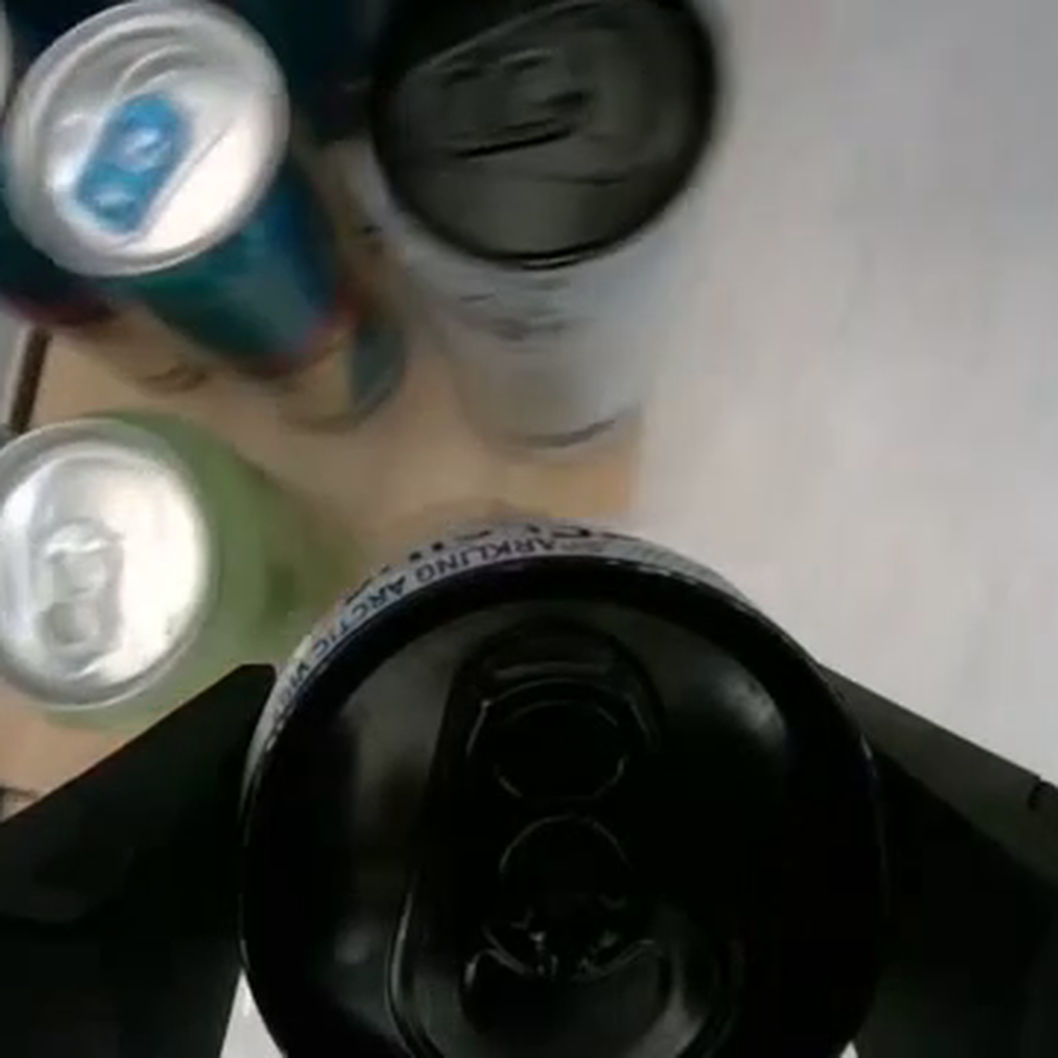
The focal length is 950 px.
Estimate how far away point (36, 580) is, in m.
0.18
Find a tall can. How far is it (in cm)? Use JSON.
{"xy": [148, 568], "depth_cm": 17.6}
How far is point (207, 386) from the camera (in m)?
0.30
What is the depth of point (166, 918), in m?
0.07
